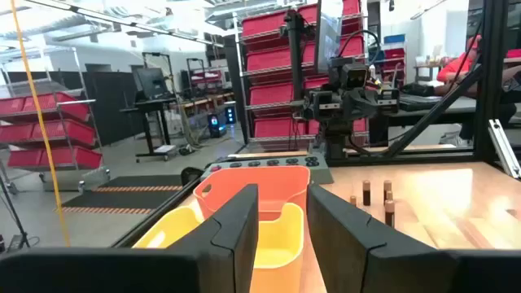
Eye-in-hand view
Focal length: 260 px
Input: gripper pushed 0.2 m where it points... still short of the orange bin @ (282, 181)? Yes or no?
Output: yes
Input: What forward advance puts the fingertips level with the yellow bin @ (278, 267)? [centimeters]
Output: 10.4 cm
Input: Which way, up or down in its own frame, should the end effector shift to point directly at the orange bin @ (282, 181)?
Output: down
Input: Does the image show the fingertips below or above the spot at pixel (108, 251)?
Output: above
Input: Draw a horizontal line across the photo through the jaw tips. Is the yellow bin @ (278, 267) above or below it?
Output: below
